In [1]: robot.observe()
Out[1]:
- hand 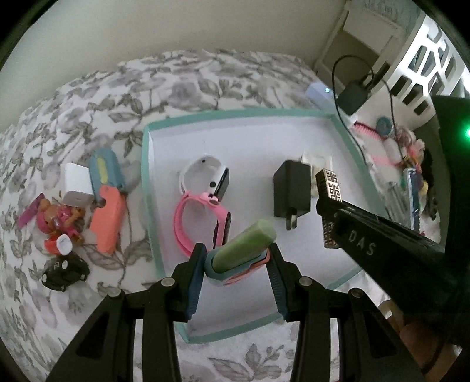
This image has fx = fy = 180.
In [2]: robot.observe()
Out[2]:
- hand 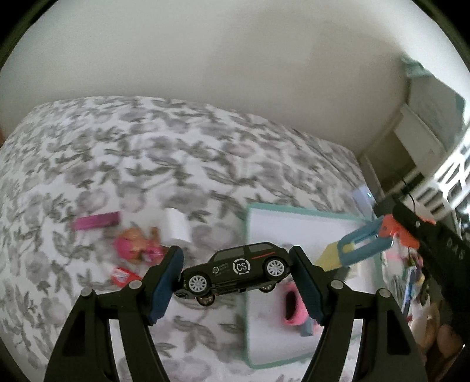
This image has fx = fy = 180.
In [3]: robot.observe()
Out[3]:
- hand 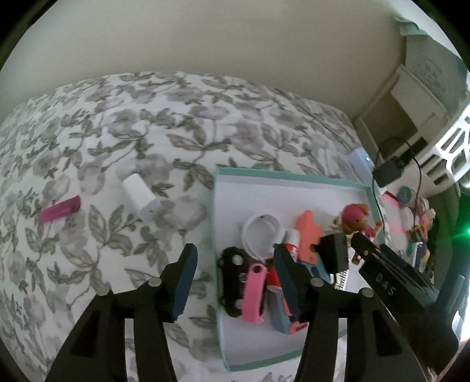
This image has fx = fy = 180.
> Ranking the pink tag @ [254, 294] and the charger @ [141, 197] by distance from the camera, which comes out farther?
the charger
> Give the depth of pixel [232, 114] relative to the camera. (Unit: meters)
0.298 m
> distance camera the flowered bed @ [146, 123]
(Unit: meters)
0.251 m
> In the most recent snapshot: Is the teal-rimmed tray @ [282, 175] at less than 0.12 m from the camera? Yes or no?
no
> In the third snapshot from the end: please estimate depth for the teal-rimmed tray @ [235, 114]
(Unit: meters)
0.212 m
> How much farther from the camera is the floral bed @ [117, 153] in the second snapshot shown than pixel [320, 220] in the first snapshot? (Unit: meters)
0.079 m
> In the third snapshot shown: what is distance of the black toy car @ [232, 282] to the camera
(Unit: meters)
0.162 m
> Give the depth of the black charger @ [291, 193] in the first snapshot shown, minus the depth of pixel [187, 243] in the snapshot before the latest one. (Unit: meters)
-0.075 m
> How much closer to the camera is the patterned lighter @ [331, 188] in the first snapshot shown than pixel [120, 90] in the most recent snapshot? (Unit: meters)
0.122 m
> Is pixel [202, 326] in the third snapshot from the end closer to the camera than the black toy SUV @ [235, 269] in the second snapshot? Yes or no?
no
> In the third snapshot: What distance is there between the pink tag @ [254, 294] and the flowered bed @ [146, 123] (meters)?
0.285 m
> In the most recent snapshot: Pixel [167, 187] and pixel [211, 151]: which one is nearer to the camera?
pixel [167, 187]
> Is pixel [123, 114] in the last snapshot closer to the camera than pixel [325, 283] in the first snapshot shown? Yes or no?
no
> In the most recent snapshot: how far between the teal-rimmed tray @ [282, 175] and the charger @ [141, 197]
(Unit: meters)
0.175 m
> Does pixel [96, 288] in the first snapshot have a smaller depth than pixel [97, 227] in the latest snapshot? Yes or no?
yes
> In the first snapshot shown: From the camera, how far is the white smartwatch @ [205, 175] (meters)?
0.198 m
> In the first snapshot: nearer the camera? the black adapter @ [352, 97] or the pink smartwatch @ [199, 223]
the pink smartwatch
